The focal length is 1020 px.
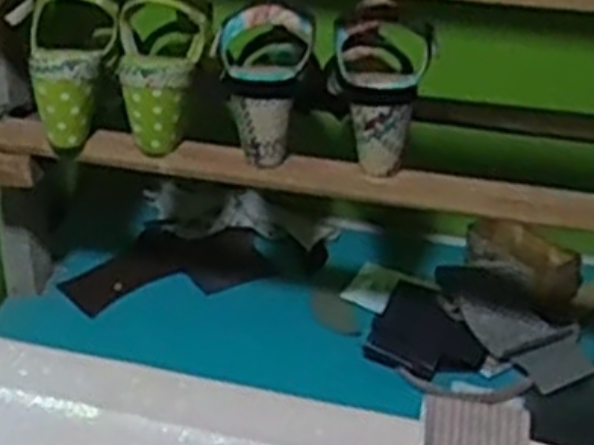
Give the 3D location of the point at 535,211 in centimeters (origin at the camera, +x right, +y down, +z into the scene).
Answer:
(20.1, -1.0, 87.7)

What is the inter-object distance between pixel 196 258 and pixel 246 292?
0.082 meters

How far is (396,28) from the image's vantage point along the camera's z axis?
0.878 m

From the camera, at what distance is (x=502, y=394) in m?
1.040

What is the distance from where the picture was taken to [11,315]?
3.741ft

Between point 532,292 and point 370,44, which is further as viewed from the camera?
point 532,292

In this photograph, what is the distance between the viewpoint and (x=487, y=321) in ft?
3.515

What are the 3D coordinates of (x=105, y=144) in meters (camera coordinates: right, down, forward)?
(-0.176, -0.072, 0.926)

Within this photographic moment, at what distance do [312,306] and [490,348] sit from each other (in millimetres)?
201

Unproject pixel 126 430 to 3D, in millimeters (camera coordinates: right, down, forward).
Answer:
(-131, 160, 775)

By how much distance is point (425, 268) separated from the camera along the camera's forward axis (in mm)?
1248

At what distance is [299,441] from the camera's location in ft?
2.544

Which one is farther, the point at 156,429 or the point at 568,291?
the point at 568,291

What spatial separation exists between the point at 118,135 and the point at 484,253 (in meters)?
0.489

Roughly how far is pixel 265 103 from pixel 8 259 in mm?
423

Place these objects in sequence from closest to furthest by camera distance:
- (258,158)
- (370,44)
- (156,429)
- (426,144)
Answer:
(156,429) < (258,158) < (370,44) < (426,144)

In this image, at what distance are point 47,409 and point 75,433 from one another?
33 mm

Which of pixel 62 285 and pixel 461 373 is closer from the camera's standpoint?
pixel 461 373

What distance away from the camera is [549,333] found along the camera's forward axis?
1.093 m

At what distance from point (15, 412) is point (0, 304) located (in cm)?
38.9

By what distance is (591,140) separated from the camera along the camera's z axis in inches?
40.79

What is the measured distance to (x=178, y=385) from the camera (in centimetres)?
81.0

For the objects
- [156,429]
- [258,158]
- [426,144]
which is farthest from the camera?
[426,144]
